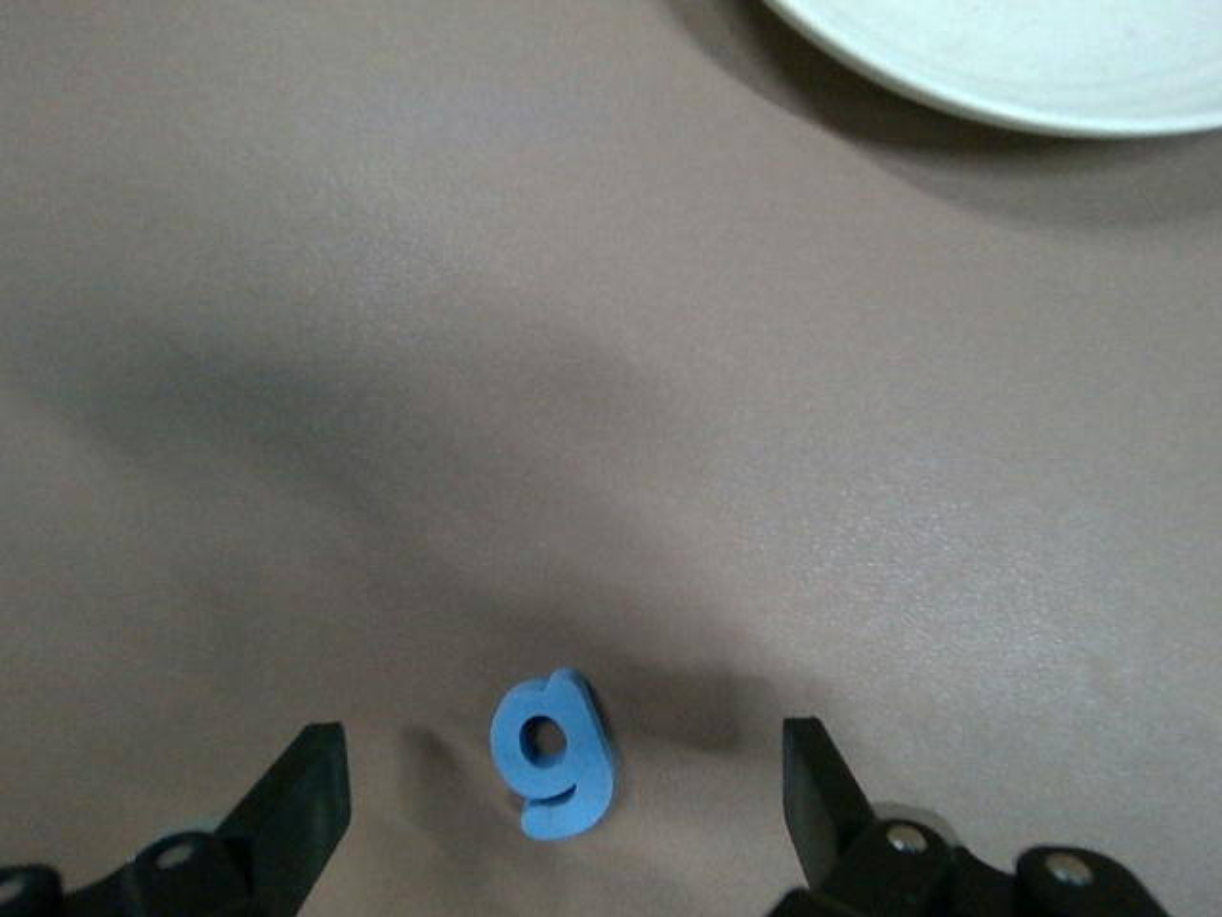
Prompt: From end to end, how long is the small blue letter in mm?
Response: 34

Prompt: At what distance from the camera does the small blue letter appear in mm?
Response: 160

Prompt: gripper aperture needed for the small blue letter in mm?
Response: 24

